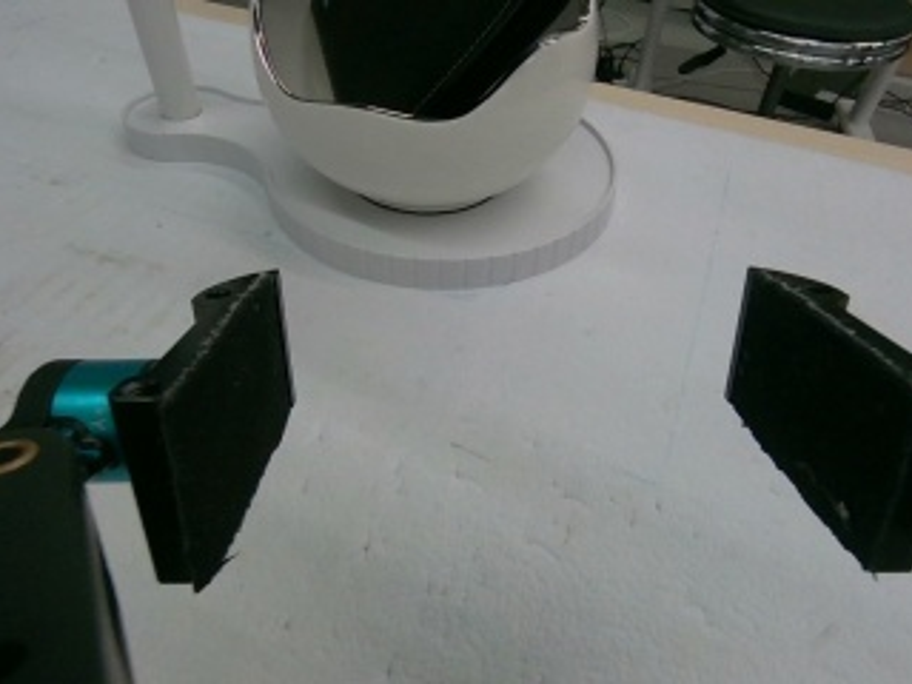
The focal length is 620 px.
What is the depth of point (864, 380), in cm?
8.0
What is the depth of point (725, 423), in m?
0.209
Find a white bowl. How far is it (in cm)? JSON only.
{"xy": [428, 129], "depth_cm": 20.7}
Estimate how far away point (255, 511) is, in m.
0.181
